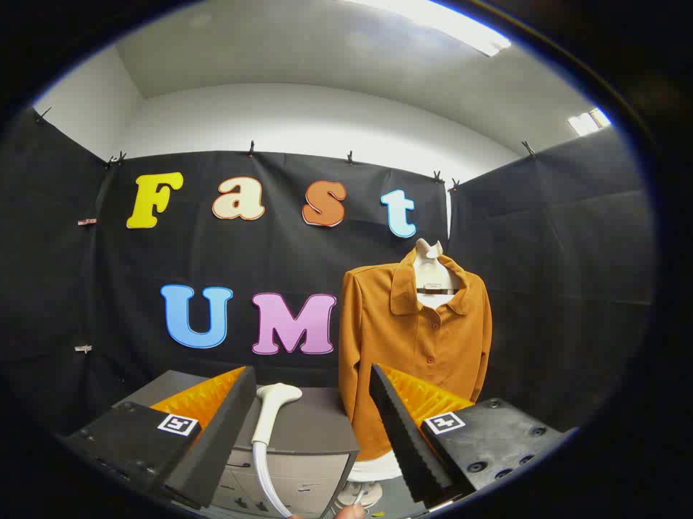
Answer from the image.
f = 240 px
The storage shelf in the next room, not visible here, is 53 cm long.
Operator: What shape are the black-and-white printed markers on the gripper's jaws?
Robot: Square
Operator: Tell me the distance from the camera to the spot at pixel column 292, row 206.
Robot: 41.3 in.
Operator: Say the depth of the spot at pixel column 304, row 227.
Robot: 41.4 in.
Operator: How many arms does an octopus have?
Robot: Eight
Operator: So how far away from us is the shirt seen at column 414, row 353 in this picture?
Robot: 19.2 in.
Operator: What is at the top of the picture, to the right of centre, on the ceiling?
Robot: A bright ceiling light
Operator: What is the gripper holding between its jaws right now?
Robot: Nothing, it's open
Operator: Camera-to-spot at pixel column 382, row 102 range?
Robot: 57.3 in.
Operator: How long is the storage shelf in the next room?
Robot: 53 cm
